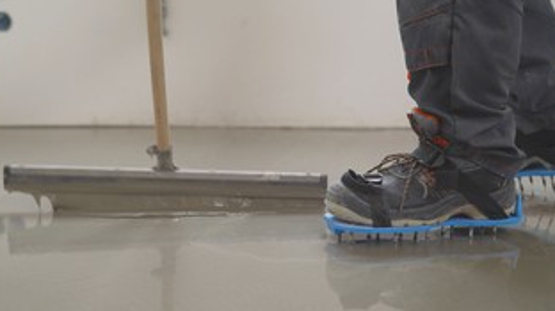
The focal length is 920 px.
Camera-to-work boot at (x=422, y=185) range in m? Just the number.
1.43
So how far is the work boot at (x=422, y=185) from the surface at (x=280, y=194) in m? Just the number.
0.30
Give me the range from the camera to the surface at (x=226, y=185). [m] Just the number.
1.63
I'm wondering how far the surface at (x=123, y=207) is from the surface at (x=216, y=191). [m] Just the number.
0.17
